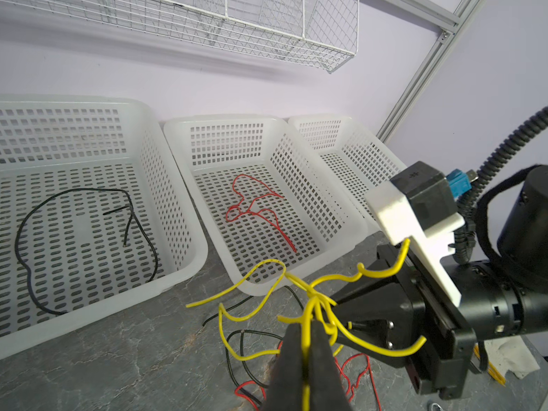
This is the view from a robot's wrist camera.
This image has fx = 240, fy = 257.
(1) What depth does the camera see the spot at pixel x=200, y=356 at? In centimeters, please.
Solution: 34 cm
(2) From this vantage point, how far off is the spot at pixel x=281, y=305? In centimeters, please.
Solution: 40 cm
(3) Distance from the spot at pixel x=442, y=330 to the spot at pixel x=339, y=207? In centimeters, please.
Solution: 33 cm
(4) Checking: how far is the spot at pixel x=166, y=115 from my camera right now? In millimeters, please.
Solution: 517 mm
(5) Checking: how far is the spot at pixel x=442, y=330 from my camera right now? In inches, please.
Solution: 6 in
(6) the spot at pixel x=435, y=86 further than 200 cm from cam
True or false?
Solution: false
